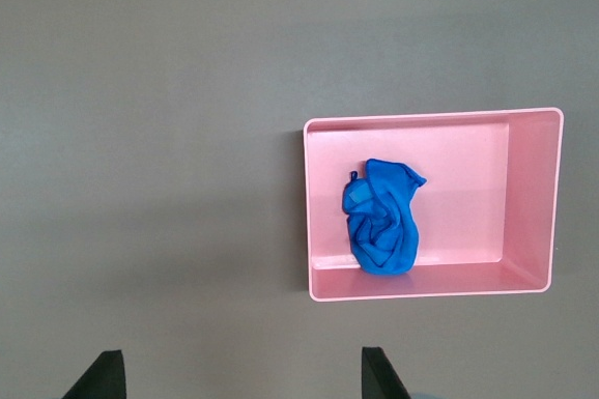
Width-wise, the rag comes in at 0.10 m.
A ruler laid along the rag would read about 0.17 m.
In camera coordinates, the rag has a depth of 0.59 m.
